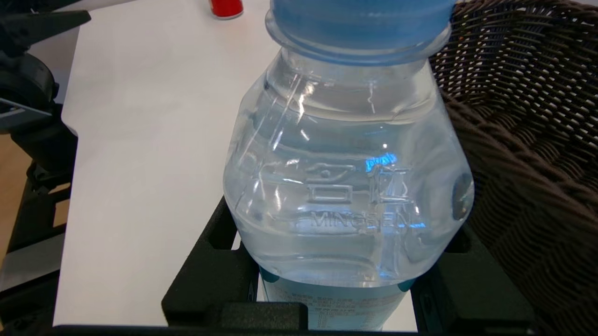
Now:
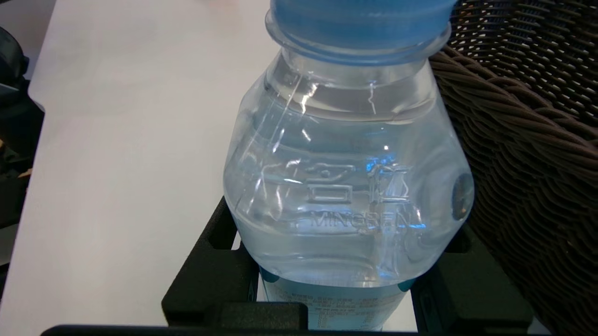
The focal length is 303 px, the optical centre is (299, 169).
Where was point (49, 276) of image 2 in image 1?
[91, 289]
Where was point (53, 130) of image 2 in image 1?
[86, 153]
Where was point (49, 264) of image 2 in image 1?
[90, 278]
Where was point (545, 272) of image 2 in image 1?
[532, 287]
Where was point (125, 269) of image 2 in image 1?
[157, 282]
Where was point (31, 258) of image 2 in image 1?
[74, 272]
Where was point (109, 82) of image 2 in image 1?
[132, 106]
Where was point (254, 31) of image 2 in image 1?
[265, 53]
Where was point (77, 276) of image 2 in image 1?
[115, 289]
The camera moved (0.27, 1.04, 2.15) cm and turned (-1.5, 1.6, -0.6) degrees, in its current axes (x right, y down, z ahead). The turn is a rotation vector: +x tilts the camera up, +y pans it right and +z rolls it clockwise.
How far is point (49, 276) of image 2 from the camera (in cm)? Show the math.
In image 1: (91, 289)
Lens distortion: small
Corrected for the turn = (91, 289) rotated by (1.5, -1.6, 0.6) degrees = (79, 280)
Parallax in x = 79 - 49 = 30 px
Pixels from centre = 79 - 299 = -220 px
Depth = (focal length × move right - pixels from centre × move ahead) / parallax = (303 × 0.27 - (-220) × 2.15) / 30 = (81.81 - (-473)) / 30 = 554.81 / 30 = 18.5 cm
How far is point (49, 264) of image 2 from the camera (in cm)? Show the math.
In image 1: (90, 278)
Lens distortion: small
Corrected for the turn = (90, 278) rotated by (1.5, -1.6, 0.6) degrees = (78, 269)
Parallax in x = 78 - 49 = 29 px
Pixels from centre = 78 - 299 = -221 px
Depth = (focal length × move right - pixels from centre × move ahead) / parallax = (303 × 0.27 - (-221) × 2.15) / 29 = (81.81 - (-475.15)) / 29 = 556.96 / 29 = 19.2 cm
